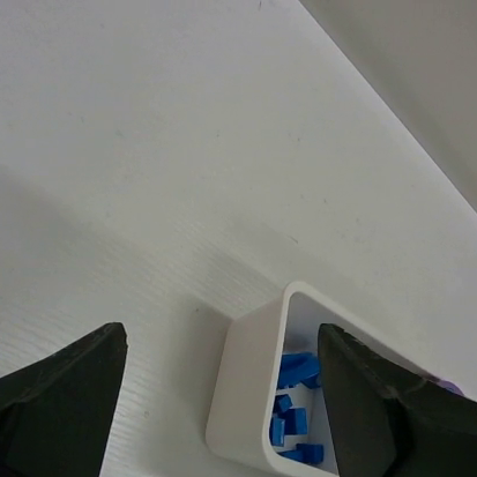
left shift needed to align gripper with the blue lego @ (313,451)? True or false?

False

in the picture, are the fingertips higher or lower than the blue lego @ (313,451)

Higher

